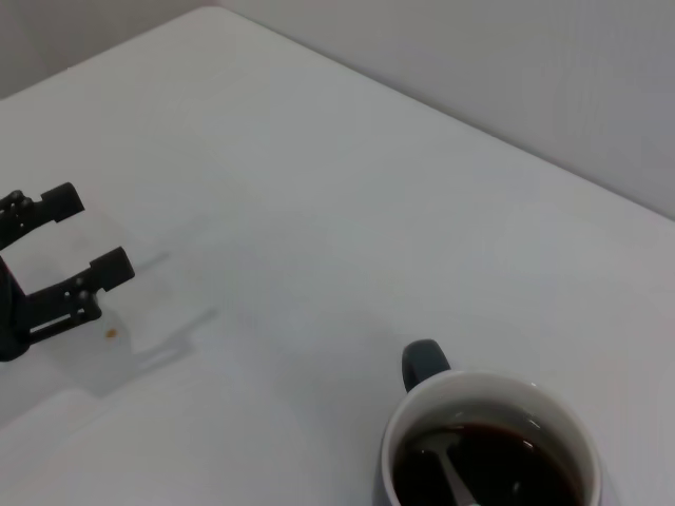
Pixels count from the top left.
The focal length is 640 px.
- How far away does pixel (503, 27) sit from the point where this was shot?
[a] 27 cm
[b] 19 cm
[c] 13 cm
[d] 40 cm
- [d]
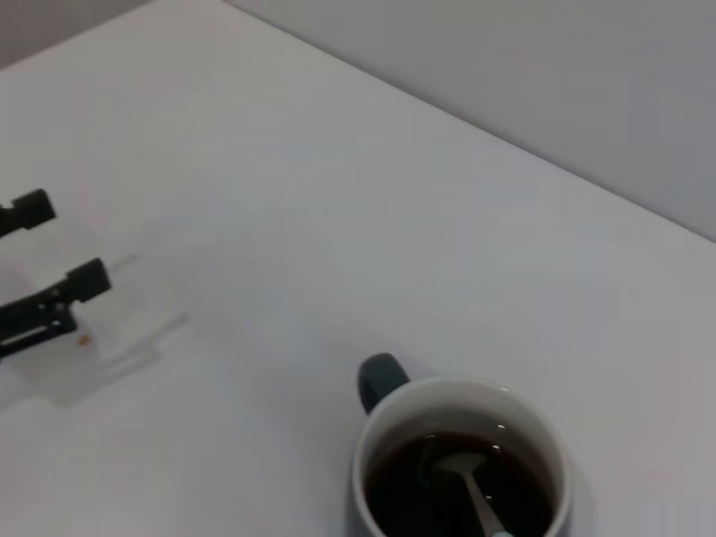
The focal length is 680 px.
- How far away does pixel (436, 307) sit from the point where this was shot?
[a] 40 cm
[b] 73 cm
- [a]
